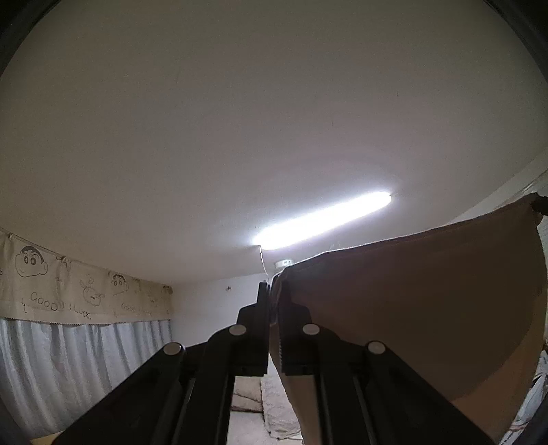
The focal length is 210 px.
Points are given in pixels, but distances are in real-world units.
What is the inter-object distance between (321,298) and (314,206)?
0.54 meters

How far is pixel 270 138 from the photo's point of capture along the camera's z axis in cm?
34.5

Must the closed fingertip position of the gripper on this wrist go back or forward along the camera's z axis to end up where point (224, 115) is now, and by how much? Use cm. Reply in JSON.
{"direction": "forward", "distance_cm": 14.4}

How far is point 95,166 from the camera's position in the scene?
267mm

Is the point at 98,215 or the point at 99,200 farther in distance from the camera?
the point at 98,215

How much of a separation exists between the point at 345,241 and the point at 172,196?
100.2 centimetres

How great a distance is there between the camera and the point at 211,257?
0.94 meters

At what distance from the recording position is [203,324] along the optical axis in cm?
137.1

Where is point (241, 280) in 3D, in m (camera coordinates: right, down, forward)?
(-0.215, 0.336, 1.486)

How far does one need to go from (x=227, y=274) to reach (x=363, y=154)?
1.15m

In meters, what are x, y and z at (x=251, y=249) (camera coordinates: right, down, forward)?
(-0.086, 0.070, 0.933)

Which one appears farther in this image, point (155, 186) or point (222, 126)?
point (155, 186)

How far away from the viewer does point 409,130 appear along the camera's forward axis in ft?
1.18

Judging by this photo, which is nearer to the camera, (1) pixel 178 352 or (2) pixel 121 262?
(1) pixel 178 352

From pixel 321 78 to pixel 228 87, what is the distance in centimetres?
13.2

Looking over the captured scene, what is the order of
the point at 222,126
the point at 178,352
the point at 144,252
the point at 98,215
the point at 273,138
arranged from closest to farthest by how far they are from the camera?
1. the point at 178,352
2. the point at 222,126
3. the point at 273,138
4. the point at 98,215
5. the point at 144,252

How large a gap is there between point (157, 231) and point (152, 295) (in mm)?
847

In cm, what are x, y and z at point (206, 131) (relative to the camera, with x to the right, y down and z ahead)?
(-10.2, -16.2, 29.4)

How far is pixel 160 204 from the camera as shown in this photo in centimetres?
44.6

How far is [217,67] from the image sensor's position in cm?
19.5

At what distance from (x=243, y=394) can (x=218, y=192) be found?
113.1cm

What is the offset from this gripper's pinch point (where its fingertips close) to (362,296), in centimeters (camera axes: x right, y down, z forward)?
(6.6, 1.1, 0.7)

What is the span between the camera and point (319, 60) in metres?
0.21

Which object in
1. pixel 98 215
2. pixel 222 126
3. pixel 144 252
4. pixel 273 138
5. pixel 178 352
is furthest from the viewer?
pixel 144 252

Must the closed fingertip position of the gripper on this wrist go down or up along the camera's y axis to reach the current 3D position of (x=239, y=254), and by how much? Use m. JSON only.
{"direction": "down", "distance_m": 0.061}

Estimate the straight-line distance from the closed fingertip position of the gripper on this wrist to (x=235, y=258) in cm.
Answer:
90.8

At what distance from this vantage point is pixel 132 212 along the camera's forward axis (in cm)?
43.7
